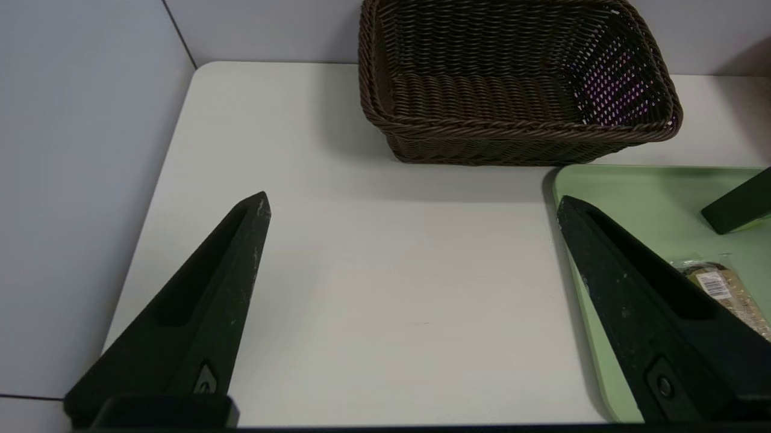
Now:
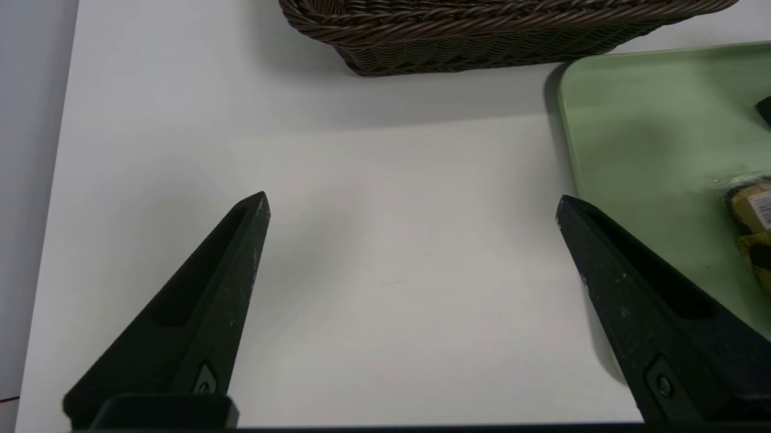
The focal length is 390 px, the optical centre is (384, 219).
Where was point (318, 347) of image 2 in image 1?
[355, 372]
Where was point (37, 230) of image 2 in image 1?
[124, 255]
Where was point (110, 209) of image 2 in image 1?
[189, 244]
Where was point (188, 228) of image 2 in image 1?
hidden
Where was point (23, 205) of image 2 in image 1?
[120, 233]
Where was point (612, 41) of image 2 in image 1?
[592, 154]
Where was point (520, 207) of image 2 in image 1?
[525, 272]
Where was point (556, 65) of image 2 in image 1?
[551, 168]
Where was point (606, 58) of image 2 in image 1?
[589, 166]
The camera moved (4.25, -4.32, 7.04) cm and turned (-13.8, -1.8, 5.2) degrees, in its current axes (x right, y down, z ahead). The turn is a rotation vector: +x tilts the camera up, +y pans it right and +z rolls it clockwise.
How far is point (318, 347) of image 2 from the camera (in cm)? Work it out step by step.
In image 1: (355, 372)
Lens distortion: small
Without the rotation = (355, 372) rotated by (13.8, 1.8, -5.2) degrees = (378, 272)
Disparity in y = 272 − 347 = -75 px
Pixels from centre = 272 − 219 = 53 px
Depth = (focal length × move down − pixels from centre × move ahead) / disparity = (390 × (-4.32) − 53 × 7.04) / (-75) = (-1684.8 − 373.12) / (-75) = -2057.92 / (-75) = 27.4 cm
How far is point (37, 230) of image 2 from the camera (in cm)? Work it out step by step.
In image 1: (124, 255)
Lens distortion: small
Without the rotation = (124, 255) rotated by (13.8, 1.8, -5.2) degrees = (141, 183)
Disparity in x = 141 − 37 = 104 px
Pixels from centre = 141 − 384 = -243 px
Depth = (focal length × move right − pixels from centre × move ahead) / disparity = (390 × 4.25 − (-243) × 7.04) / 104 = (1657.5 − (-1710.72)) / 104 = 3368.22 / 104 = 32.4 cm
